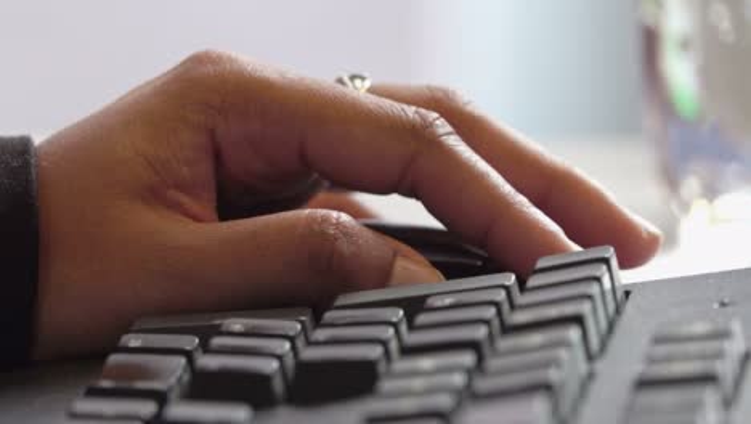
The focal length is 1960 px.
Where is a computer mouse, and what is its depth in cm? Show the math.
Location: (438, 248)
Opposite edges: (360, 220), (498, 272)
Size in the image = sqrt((498 - 360)^2 + (272 - 220)^2) = 147 px
Real size: about 3.5 cm
Distance from the camera = focal length * real size / size in the image = 1960 * 3.5 / 147 = 46.7 cm
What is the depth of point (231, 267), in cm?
44.1
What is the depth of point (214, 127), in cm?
47.9
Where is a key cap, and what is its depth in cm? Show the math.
Location: (424, 291)
Opposite edges: (334, 304), (515, 281)
Size in the image = sqrt((515 - 334)^2 + (304 - 281)^2) = 182 px
Real size: about 3.7 cm
Distance from the camera = focal length * real size / size in the image = 1960 * 3.7 / 182 = 39.8 cm
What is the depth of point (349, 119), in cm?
46.8
